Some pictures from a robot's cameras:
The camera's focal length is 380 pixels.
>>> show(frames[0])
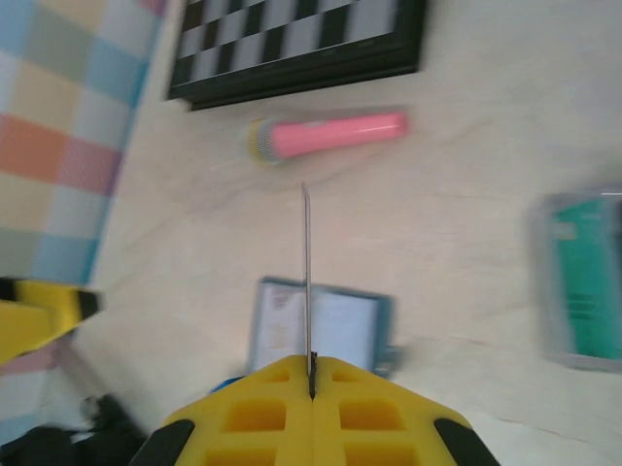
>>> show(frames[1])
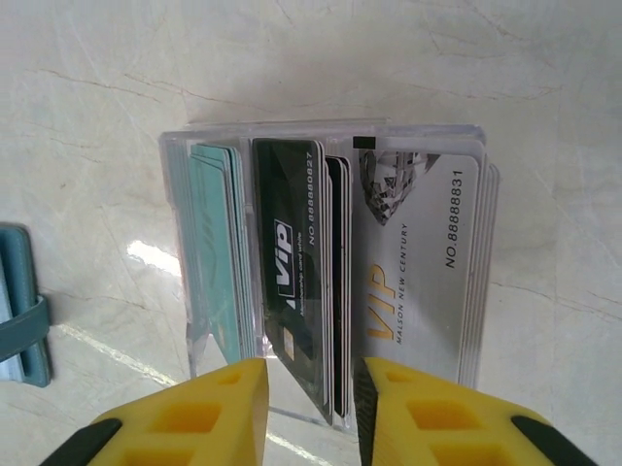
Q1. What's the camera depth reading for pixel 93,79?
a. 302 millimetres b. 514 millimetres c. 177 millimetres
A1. c

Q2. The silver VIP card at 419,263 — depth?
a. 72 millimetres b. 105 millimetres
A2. b

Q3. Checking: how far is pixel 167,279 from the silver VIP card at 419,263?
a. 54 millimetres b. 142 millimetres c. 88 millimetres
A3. b

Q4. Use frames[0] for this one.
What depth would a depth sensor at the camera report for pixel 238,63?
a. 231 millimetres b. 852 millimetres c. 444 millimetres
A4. c

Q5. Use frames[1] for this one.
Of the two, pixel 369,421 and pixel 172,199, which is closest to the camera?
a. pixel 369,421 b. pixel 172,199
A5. a

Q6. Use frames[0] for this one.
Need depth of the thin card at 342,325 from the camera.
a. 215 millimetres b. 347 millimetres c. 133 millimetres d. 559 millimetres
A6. b

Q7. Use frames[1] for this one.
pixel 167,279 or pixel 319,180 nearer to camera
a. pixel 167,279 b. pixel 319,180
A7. b

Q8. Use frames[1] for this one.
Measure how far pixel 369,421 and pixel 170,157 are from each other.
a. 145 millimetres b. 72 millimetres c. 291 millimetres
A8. a

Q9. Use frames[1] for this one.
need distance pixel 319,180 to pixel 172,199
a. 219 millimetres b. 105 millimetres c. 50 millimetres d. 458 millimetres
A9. b

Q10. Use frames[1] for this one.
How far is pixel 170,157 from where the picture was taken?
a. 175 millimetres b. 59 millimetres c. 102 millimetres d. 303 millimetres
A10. a

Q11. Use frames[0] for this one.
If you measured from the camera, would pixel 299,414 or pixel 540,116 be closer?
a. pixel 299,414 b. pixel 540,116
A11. a

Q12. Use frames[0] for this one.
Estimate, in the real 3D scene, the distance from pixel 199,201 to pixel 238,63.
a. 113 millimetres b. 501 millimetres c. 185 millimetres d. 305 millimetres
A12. c

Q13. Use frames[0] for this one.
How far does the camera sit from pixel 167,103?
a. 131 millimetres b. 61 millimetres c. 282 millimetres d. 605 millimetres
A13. d

